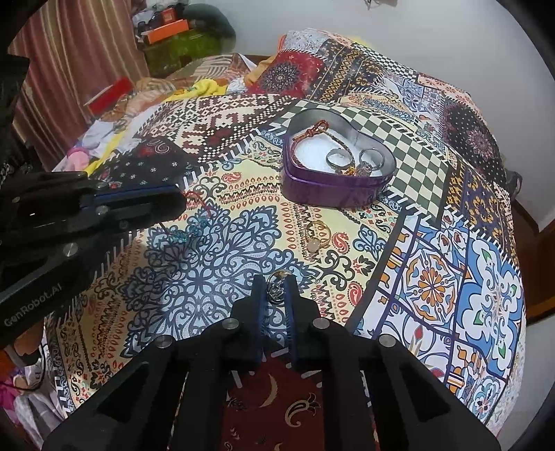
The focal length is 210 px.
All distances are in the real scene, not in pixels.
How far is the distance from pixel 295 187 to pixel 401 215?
99 mm

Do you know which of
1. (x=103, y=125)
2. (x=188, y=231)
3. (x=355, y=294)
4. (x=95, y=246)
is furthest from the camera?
(x=103, y=125)

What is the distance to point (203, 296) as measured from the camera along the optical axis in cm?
12.0

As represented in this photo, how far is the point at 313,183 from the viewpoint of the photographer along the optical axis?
14.3 cm

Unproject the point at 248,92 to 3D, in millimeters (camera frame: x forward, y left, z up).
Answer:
(476, 56, 357)

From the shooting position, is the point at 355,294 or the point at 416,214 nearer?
the point at 355,294

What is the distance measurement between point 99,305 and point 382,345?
0.175m

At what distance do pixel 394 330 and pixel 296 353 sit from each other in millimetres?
82

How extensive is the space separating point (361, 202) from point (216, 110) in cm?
21.3

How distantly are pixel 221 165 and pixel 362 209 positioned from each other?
0.429 feet

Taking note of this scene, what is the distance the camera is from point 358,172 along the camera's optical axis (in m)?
0.153

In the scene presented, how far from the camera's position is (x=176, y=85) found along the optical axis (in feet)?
2.402

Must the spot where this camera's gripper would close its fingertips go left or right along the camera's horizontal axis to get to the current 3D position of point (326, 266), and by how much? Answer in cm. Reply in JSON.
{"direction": "right", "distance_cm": 3.5}

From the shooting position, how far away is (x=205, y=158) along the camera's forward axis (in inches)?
8.02

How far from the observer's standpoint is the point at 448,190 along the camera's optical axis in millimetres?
176

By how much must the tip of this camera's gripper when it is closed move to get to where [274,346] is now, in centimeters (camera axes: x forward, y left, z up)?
(-2.6, -0.1, -2.7)

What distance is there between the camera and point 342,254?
0.456 ft

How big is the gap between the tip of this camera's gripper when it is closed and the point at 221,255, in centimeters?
3.9

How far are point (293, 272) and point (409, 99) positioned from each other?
550 mm

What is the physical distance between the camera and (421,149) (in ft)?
0.634

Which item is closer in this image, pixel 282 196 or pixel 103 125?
pixel 282 196

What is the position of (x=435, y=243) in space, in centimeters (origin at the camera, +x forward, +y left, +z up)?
(14.5, -14.4, -1.2)

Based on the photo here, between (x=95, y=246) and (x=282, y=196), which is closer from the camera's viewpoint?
(x=95, y=246)

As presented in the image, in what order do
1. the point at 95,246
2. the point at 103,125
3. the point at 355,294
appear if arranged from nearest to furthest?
1. the point at 95,246
2. the point at 355,294
3. the point at 103,125

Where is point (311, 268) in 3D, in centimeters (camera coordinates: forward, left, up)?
(13.4, -2.6, -2.5)

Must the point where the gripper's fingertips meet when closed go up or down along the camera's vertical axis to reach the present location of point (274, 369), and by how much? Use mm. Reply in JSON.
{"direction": "down", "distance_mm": 37}

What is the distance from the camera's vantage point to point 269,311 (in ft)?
0.385
